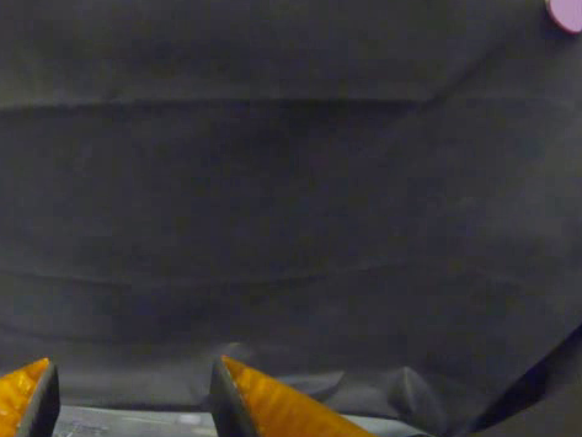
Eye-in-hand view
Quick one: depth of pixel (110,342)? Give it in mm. Around 603 mm
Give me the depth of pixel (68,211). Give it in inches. Around 14.3 in
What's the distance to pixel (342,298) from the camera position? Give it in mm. Around 563 mm
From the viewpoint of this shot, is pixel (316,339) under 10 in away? No
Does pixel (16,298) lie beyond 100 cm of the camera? No
